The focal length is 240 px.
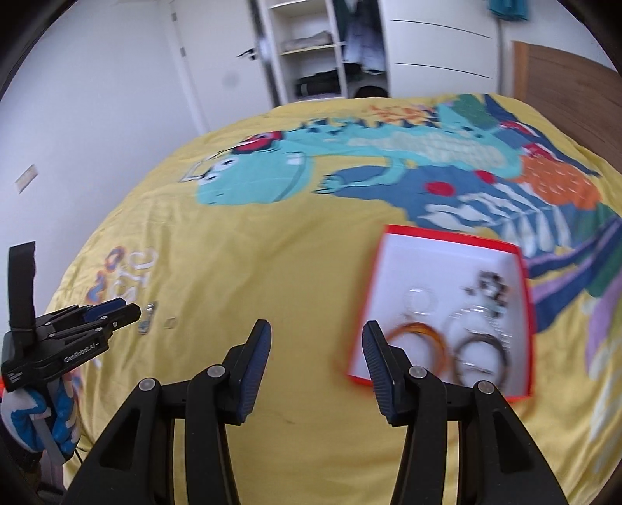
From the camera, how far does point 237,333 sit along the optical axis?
11.31 inches

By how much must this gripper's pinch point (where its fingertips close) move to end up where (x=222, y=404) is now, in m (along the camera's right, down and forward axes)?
(-0.031, 0.008, -0.066)

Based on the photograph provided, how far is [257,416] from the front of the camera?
215mm

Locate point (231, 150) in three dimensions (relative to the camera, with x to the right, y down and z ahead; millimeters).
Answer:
(-297, -397, 731)

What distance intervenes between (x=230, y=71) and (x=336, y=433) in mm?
2306

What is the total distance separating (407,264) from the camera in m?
0.31

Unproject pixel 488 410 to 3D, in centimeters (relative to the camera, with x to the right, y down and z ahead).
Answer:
(5.4, 4.6, 5.1)

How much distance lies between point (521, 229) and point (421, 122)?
0.54 m

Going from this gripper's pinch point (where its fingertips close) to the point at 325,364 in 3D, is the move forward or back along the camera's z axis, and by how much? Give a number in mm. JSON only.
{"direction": "forward", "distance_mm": 117}

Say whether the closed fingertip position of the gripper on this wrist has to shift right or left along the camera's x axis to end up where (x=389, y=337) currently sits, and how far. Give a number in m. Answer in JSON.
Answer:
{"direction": "right", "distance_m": 0.079}

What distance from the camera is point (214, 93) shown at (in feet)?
5.37

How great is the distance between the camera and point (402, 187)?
0.42 m

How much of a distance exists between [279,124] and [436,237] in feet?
2.61

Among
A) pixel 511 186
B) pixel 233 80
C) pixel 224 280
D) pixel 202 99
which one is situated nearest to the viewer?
pixel 224 280

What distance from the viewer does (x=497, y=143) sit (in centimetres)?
49.1

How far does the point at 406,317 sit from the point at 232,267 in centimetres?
26.4

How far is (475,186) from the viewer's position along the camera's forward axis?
0.39 meters

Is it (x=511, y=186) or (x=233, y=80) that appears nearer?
(x=511, y=186)

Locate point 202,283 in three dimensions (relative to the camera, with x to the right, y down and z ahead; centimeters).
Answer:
(-18.2, 3.0, 35.2)

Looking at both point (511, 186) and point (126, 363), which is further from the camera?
point (511, 186)

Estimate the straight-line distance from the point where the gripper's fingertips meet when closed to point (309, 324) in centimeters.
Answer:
15.6

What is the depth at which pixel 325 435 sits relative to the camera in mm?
194

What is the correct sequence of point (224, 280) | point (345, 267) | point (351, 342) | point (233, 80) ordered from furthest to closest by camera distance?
point (233, 80) > point (224, 280) > point (345, 267) > point (351, 342)

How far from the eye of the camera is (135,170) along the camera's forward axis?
1.39m

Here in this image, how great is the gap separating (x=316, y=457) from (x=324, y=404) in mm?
59

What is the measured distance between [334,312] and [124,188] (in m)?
1.92
